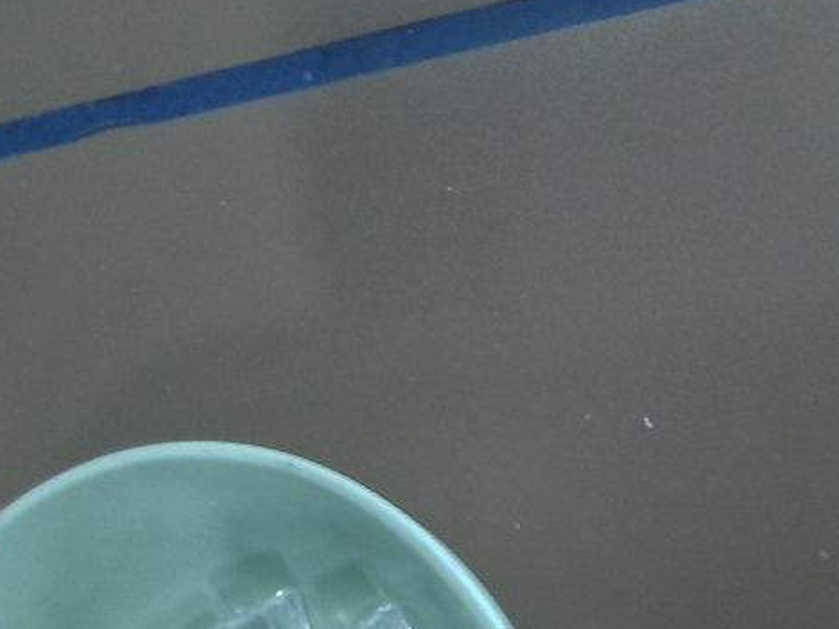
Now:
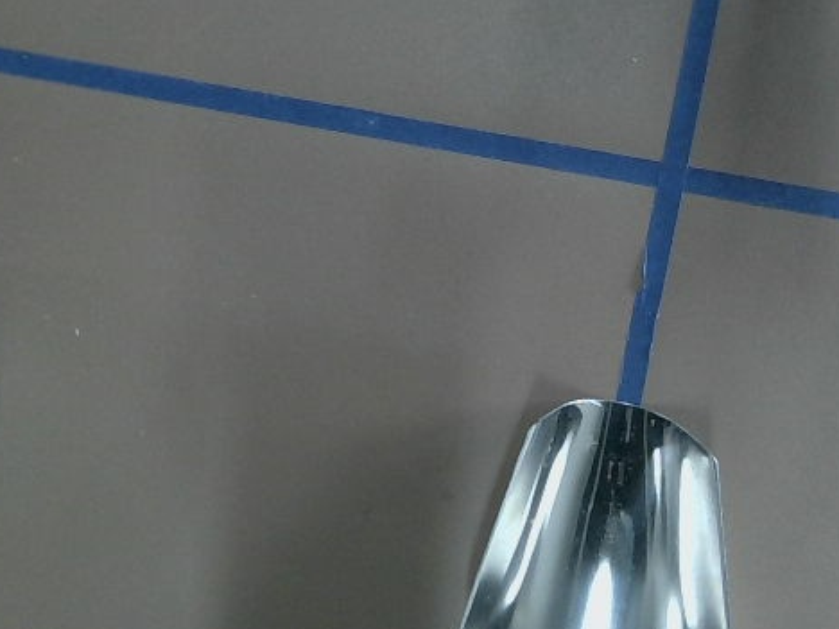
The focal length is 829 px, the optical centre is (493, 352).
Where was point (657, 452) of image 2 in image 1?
out of view
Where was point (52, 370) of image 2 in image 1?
[633, 498]
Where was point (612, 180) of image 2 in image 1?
out of view
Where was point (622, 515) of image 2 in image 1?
out of view
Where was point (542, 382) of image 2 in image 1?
out of view
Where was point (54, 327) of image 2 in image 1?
[611, 426]
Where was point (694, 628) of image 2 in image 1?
out of view
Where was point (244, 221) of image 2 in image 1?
out of view
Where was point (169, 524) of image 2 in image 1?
out of view
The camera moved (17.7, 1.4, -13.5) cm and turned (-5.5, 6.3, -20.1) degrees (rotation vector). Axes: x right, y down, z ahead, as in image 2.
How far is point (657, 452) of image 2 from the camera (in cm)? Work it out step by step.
Match in image 1: out of view, so can't triangulate
Depth ≈ 30.8 cm
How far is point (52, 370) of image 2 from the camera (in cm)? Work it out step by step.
Match in image 1: (633, 498)
Lens distortion: small
With the camera's turn undone = (633, 498) rotated by (5.5, -6.3, 20.1) degrees = (498, 440)
Shift in x = 498 − 52 = 446 px
Pixels from centre = 498 − 493 = 5 px
Depth = (focal length × move right − pixels from centre × move ahead) / shift = (829 × 17.7 − 5 × (-13.5)) / 446 = (14673.3 − (-67.5)) / 446 = 14740.8 / 446 = 33.1 cm
